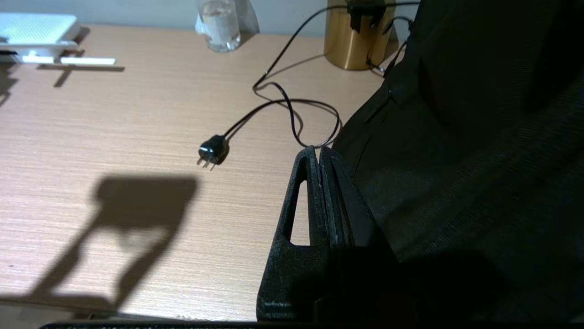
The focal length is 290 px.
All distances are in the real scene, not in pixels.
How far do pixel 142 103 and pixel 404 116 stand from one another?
1.361 ft

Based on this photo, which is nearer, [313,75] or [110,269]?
[110,269]

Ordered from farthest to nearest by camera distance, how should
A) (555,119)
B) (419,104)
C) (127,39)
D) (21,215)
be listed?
(127,39) → (21,215) → (419,104) → (555,119)

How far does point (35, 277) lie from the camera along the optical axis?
31.6 centimetres

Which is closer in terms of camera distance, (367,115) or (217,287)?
(217,287)

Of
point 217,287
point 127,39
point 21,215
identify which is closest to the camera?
point 217,287

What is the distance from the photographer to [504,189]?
0.105 meters

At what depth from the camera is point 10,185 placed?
1.261 feet

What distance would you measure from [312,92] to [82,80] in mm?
405

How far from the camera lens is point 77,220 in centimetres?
35.5

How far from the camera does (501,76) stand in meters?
0.145

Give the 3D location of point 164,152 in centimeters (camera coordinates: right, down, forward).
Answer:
(-18.6, -2.1, 41.9)

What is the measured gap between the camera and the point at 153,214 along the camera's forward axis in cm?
36.2

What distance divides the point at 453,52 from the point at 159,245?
0.343 metres

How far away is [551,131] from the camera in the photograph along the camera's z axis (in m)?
0.087

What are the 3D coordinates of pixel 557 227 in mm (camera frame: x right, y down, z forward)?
(92, 21, 102)

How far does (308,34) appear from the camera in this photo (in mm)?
598

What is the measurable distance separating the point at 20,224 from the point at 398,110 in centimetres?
45.9

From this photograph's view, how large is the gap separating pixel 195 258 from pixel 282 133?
212mm

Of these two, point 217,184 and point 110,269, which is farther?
point 217,184

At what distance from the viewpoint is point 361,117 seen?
0.373 m

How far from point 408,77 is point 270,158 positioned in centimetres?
20.5

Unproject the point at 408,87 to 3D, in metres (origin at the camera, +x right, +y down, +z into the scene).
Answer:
(0.116, -0.081, 0.298)
